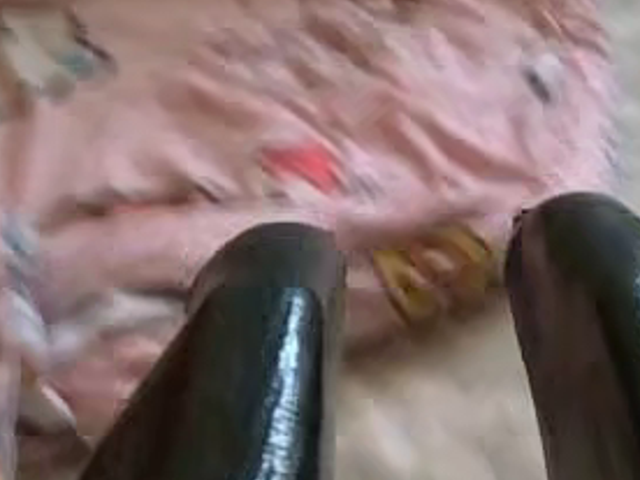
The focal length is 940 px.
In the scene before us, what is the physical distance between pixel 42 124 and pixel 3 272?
0.889 feet

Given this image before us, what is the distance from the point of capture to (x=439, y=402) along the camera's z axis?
51.2cm

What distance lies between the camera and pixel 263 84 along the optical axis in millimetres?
780

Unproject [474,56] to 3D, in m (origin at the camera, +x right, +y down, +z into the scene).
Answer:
(0.137, -0.162, 0.830)

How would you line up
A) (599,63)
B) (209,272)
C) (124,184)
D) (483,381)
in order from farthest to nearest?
1. (599,63)
2. (124,184)
3. (483,381)
4. (209,272)

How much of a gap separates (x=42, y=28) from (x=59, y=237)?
0.361m

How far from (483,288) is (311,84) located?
28.6 centimetres

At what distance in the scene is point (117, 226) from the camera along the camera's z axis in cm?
56.9

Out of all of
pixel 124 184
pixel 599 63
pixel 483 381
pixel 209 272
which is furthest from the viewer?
pixel 599 63

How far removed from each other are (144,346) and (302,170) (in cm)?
20.8

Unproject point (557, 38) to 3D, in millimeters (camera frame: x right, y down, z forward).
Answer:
(218, -185, 852)

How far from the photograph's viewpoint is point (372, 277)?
1.762 feet

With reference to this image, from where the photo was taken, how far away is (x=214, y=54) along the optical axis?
826 mm

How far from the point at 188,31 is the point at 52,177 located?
0.252m

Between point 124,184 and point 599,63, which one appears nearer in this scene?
point 124,184

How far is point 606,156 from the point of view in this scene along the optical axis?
0.706 meters

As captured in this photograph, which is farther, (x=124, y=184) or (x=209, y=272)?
(x=124, y=184)

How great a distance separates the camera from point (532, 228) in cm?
9.5

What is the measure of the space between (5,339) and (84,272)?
7.3 cm

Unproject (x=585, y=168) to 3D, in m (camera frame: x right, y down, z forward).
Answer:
(0.195, -0.053, 0.677)

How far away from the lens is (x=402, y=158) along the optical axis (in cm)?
68.6

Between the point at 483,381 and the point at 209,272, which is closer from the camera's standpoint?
the point at 209,272

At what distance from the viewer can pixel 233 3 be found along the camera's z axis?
916mm
